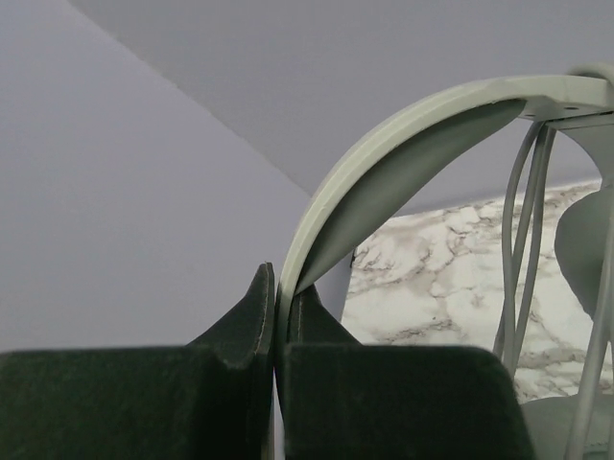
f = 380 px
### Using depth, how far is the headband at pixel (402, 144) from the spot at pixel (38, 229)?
Around 352 mm.

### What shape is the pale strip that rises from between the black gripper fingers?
A curved arch

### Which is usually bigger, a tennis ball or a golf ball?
A tennis ball

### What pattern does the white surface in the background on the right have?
It has a marble-like pattern of irregular grey-brown veins.

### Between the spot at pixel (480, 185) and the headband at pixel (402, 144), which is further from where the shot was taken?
The spot at pixel (480, 185).

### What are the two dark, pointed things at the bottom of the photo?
The gripper's fingers

